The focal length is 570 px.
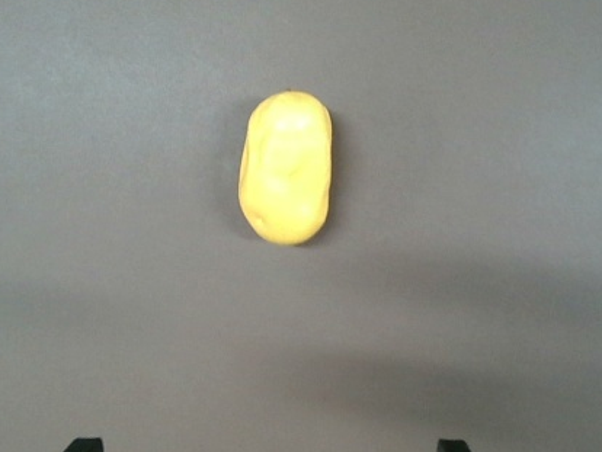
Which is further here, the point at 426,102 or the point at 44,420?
the point at 44,420

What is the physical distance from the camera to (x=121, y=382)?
0.40 metres

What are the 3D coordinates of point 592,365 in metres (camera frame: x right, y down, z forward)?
(0.201, 0.096, 0.379)

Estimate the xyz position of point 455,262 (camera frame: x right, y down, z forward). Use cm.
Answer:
(10.5, 2.5, 38.0)

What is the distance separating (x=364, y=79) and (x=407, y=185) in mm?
75

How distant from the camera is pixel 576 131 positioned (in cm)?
37.1

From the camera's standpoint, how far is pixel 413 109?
37.6cm

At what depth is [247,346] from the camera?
0.39 metres

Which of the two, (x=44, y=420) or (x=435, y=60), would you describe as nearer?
(x=435, y=60)

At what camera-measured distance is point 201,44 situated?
1.252 feet

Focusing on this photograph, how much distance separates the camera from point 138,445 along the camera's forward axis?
39.8cm

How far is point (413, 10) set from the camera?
0.37m

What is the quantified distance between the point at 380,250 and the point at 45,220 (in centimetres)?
23.2

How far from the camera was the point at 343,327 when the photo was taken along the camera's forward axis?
38.6cm

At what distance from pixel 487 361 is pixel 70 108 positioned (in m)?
0.33

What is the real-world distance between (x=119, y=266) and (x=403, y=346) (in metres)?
0.20

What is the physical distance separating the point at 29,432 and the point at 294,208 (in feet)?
0.86

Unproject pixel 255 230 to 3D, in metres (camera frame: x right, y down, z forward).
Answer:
(-0.029, 0.003, 0.356)

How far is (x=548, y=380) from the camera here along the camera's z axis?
38.1 centimetres

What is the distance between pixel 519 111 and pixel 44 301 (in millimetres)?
350
